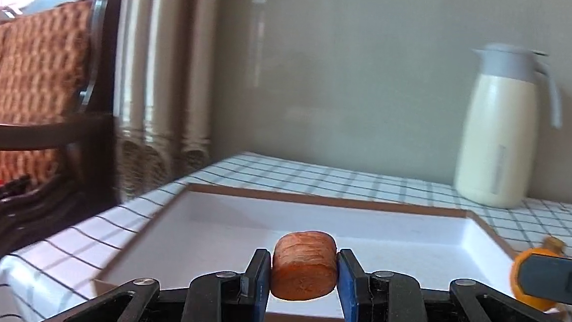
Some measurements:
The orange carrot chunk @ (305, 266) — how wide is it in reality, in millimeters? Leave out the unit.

23

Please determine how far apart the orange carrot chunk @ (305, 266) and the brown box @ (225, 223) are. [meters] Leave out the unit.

0.285

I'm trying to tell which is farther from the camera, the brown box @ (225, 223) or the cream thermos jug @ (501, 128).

cream thermos jug

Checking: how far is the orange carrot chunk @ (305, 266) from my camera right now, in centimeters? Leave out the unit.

12.8

